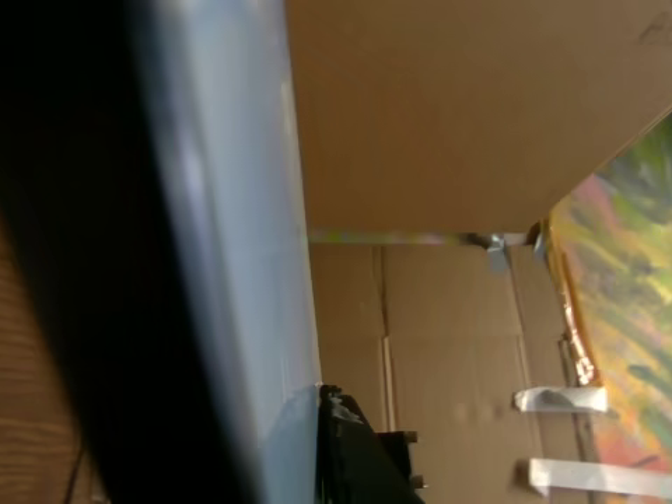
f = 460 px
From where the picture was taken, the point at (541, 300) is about 1079 millimeters away.
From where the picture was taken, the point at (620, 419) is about 1020 millimeters away.
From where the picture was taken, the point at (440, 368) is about 996 millimeters away.
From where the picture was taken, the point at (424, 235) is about 1088 millimeters away.
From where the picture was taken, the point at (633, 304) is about 1109 millimeters away.
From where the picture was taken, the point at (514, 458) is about 960 millimeters away.
